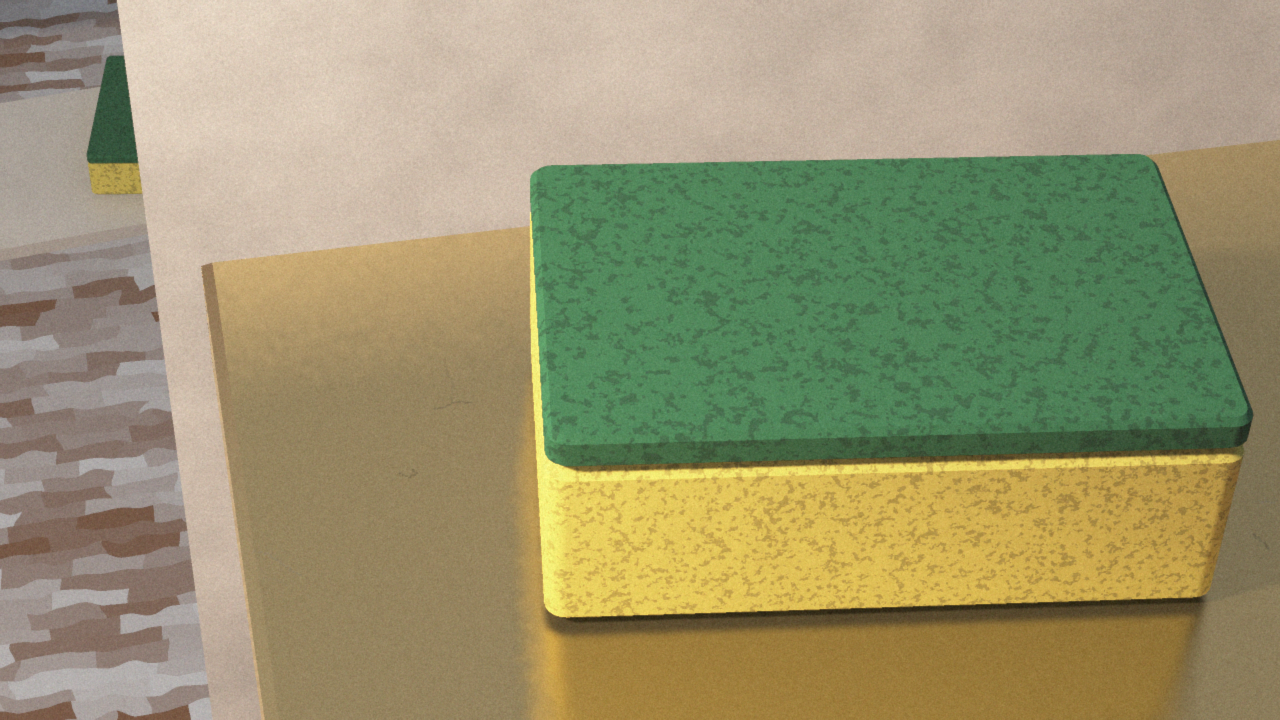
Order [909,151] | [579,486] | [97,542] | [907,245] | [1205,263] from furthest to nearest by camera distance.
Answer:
[97,542], [909,151], [1205,263], [907,245], [579,486]

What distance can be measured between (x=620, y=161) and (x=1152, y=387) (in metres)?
0.308

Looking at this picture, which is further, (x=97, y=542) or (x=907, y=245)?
(x=97, y=542)

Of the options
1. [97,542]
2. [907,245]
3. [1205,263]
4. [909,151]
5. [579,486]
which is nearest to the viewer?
[579,486]

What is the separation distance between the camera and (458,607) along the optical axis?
36.6cm

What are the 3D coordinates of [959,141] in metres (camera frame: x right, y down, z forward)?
(0.087, -0.059, 0.664)

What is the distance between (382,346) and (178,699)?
0.809 meters

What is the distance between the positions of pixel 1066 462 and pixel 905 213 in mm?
53

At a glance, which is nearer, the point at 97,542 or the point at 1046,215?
the point at 1046,215

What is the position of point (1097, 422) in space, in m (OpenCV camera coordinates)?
(0.065, 0.009, 0.345)

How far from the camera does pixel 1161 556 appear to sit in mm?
362

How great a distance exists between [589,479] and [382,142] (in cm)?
29.3

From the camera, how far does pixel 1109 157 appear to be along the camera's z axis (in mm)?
394

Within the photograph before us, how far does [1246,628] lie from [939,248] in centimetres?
7.3

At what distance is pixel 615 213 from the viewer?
37.9 centimetres

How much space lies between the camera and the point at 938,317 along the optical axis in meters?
0.362

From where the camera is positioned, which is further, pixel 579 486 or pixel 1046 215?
pixel 1046 215

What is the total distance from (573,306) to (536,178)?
32 mm

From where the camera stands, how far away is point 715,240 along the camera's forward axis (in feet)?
1.229

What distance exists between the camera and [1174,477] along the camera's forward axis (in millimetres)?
352

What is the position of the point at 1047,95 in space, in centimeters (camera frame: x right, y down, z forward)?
(11.0, -7.1, 66.1)

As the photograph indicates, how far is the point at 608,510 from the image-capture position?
0.349m

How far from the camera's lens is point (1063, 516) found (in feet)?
1.167
